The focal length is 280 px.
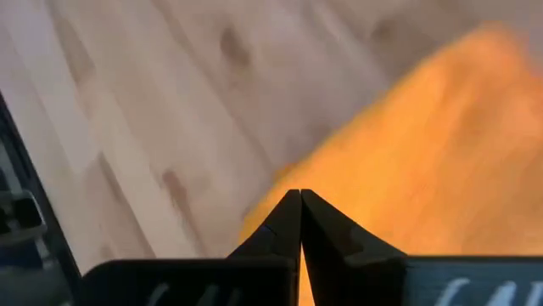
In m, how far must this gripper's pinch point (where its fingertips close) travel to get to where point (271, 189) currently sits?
0.078

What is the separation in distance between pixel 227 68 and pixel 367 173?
121mm

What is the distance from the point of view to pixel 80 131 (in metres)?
0.259

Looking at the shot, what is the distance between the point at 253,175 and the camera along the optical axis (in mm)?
192

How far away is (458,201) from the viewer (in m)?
0.147

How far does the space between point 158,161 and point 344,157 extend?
149 mm

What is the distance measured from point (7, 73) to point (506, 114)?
0.453m

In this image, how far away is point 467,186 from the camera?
14.5 centimetres

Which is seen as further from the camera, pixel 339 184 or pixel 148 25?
pixel 148 25

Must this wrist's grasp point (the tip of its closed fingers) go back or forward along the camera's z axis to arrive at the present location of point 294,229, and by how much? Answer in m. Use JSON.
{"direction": "back", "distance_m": 0.038}

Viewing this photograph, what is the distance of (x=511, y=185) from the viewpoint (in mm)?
138

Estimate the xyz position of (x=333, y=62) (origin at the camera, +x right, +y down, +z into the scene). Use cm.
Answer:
(3.6, -5.7, 17.1)

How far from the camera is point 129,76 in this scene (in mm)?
235

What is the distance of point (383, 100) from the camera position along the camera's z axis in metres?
0.158

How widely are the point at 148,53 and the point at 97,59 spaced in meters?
0.061

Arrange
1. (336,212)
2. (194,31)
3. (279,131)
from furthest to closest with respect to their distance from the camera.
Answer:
(194,31), (279,131), (336,212)

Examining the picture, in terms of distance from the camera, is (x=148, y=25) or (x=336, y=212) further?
(x=148, y=25)

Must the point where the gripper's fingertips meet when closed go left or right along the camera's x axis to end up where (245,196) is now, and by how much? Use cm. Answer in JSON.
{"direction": "left", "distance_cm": 3.2}

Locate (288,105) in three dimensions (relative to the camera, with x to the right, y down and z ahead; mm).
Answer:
(8, -32, 182)

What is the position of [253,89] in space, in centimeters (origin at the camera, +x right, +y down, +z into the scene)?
(-1.6, -4.5, 19.1)

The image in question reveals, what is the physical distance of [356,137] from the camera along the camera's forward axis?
0.161 metres

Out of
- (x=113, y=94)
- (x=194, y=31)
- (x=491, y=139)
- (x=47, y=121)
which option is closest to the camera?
(x=491, y=139)

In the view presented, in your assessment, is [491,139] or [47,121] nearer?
[491,139]

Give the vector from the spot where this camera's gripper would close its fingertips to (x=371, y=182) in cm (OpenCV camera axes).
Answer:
(4.4, -0.2, 4.8)

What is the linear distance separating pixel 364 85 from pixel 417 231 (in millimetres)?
89

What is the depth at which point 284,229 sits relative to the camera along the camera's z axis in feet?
0.233

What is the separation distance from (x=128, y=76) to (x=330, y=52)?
0.174m
